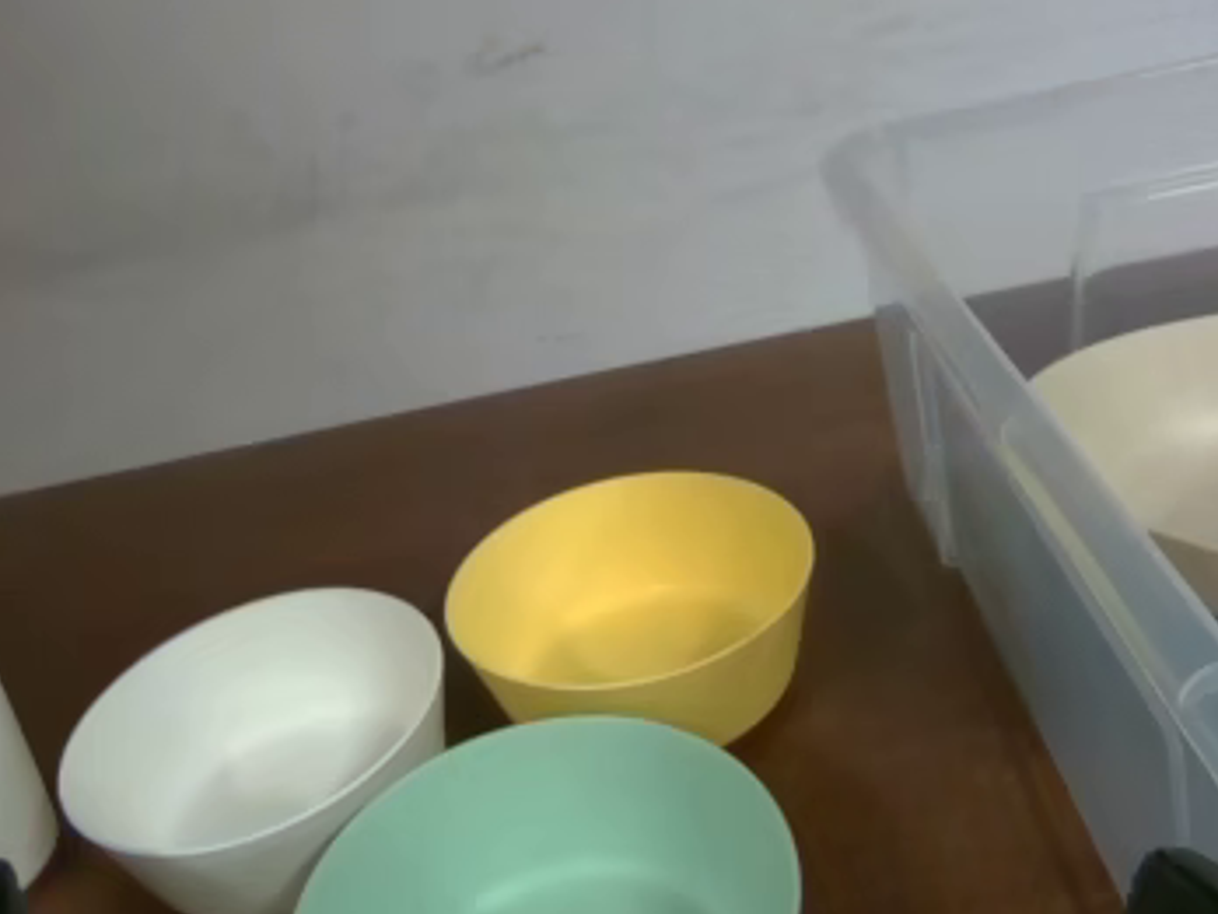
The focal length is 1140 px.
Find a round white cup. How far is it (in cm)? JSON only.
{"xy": [264, 723], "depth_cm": 39.3}
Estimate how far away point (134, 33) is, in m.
0.546
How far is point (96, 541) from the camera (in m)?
0.589
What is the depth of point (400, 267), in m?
0.603
